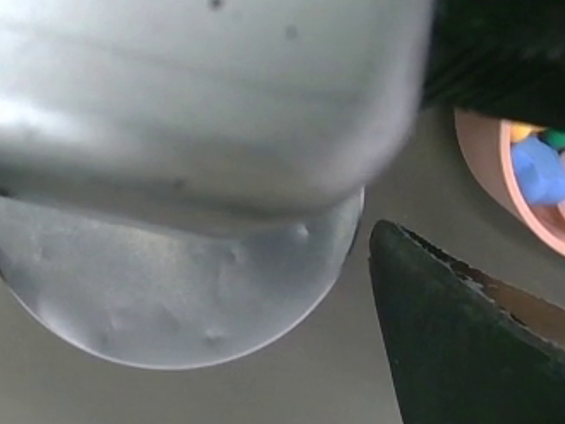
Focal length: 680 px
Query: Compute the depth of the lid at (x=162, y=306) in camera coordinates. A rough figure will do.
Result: Maybe 15 centimeters.
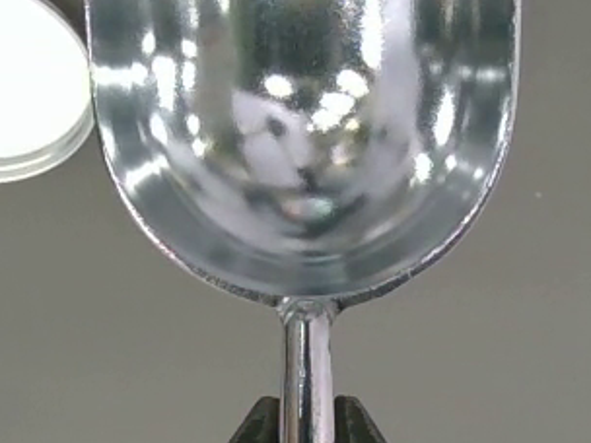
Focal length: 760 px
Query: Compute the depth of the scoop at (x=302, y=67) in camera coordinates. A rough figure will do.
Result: Maybe 10 centimeters.
